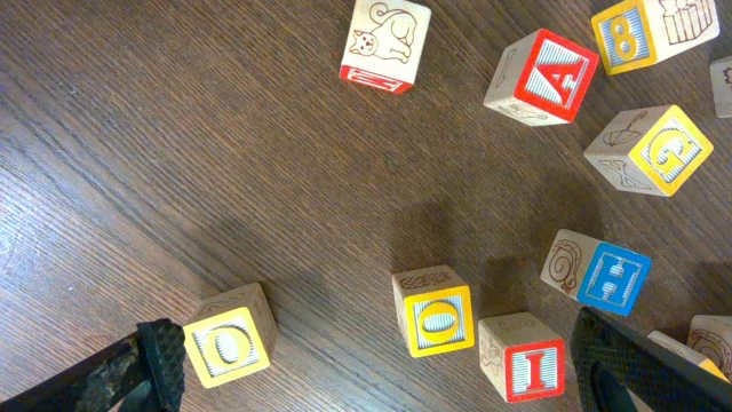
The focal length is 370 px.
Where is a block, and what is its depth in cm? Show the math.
Position in the image: (544, 72)
Edges: (499, 60), (583, 98)
Span in the image = √((583 − 499)² + (98 − 60)²) = 92 px
Physical span ≈ 4.3 cm
Depth = focal length × physical span ÷ span in the image = 370 × 4.3 ÷ 92 = 17.3 cm
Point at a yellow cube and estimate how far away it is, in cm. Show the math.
Position in the image: (430, 290)
Edges: (427, 268), (442, 352)
Span in the image = √((442 − 427)² + (352 − 268)²) = 85 px
Physical span ≈ 4.0 cm
Depth = focal length × physical span ÷ span in the image = 370 × 4.0 ÷ 85 = 17.4 cm
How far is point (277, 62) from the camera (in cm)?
17.7
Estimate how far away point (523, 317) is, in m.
0.199
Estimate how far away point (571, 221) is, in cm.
20.2
